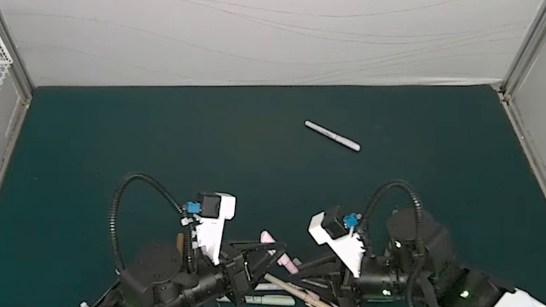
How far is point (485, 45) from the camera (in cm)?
118.7
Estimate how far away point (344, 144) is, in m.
1.140
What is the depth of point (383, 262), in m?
0.684
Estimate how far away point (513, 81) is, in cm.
124.3
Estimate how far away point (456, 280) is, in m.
0.634
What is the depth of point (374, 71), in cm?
124.4
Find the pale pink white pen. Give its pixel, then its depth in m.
(334, 135), 1.150 m
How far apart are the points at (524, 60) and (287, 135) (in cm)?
58.7
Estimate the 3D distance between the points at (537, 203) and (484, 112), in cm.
25.7
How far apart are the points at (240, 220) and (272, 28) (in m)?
0.586
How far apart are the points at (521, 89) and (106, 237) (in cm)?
110.1
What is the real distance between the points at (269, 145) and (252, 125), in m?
0.065
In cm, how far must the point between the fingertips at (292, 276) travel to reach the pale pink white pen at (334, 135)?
46.8
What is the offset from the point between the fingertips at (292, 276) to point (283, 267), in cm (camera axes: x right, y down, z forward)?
-1.4, -1.6, -1.5
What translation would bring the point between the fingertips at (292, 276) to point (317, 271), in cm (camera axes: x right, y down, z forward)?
3.0, -1.7, -4.2
